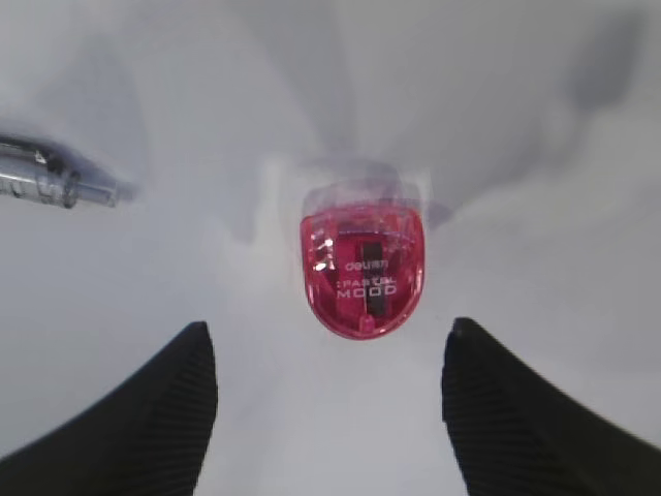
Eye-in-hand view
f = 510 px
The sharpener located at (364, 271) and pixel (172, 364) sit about 66 mm from each other.
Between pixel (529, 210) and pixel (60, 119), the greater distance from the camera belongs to pixel (529, 210).
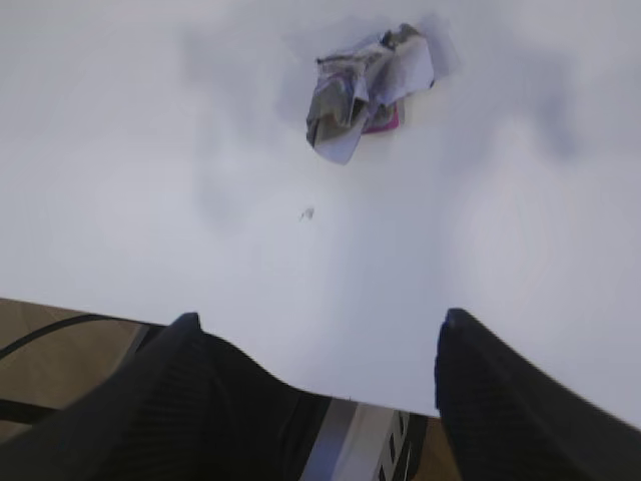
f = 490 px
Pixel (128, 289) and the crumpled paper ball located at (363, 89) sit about 176 mm from each other.
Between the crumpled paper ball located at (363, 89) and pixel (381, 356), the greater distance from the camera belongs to pixel (381, 356).
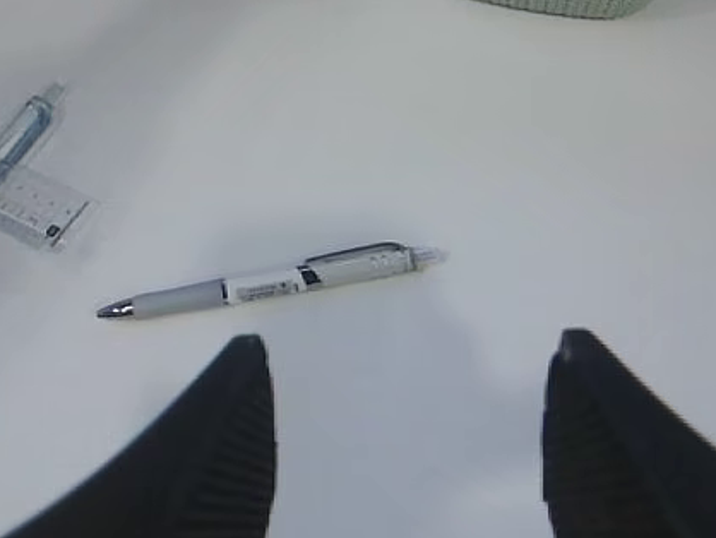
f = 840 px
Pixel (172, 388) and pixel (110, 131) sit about 137 mm from each other.
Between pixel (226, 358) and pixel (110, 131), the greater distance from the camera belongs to pixel (110, 131).
